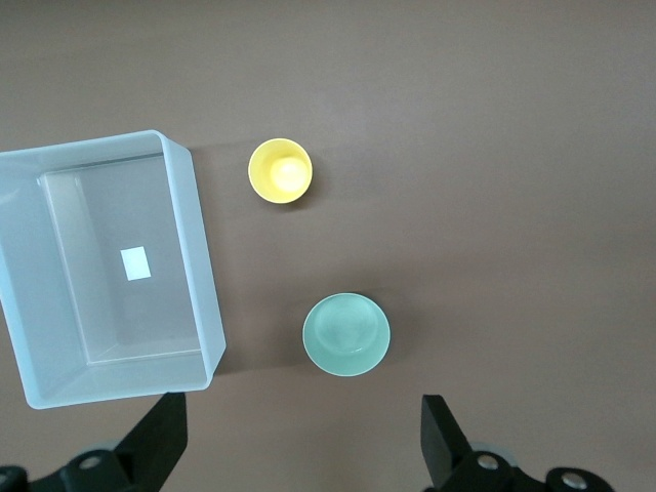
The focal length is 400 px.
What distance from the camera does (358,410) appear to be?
0.612m

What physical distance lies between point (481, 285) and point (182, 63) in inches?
20.48

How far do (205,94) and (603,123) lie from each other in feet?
1.784

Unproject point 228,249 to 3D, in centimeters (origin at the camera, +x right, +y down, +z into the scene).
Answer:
(-15.0, -0.1, 57.7)

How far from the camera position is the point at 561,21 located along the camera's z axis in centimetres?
51.6

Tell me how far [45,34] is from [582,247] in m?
0.800

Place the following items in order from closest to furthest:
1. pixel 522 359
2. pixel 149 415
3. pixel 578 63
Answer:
pixel 149 415 → pixel 578 63 → pixel 522 359

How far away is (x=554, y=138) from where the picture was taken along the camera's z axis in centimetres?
54.0

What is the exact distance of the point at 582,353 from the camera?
1.929 ft

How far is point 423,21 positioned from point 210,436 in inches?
26.86

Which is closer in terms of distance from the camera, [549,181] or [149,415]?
[149,415]

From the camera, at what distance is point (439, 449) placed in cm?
12.3

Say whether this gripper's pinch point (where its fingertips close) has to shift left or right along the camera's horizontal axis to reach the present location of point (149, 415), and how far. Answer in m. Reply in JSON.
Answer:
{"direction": "left", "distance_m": 0.049}

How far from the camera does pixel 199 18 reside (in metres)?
0.526

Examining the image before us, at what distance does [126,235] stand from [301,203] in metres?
0.260

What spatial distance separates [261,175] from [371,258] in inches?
7.57

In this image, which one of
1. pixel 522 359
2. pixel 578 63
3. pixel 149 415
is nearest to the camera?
pixel 149 415

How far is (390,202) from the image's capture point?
559 millimetres

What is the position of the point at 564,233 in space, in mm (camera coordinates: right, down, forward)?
(331, -25, 560)

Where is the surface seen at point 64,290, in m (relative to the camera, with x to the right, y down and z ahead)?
(-0.395, 0.059, 0.582)

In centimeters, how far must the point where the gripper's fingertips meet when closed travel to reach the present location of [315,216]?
41.6

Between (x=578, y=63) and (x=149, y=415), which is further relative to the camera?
(x=578, y=63)

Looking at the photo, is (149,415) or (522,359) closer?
(149,415)

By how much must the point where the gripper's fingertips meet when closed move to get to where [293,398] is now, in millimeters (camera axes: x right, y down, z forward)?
(-48, 166, 447)

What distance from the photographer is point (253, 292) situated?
1.923 feet

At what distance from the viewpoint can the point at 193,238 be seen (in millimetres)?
517

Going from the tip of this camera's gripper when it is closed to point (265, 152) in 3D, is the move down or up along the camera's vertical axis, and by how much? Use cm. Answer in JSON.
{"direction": "up", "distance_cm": 18.6}
